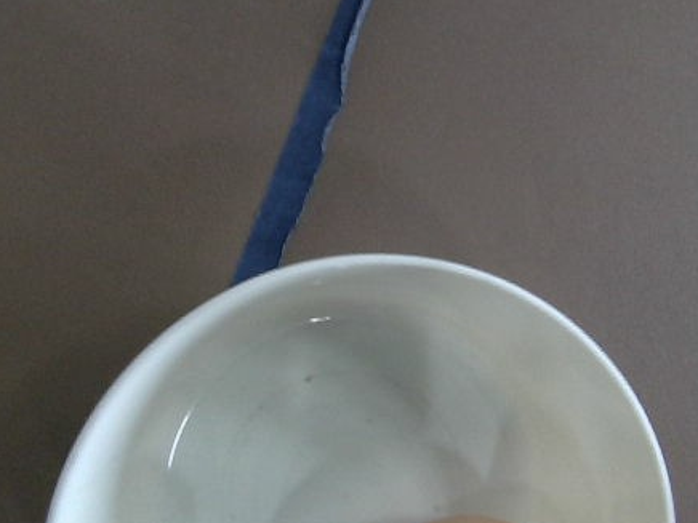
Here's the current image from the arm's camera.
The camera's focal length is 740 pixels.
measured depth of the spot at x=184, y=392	17.2cm
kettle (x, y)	No kettle visible
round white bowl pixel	x=160, y=411
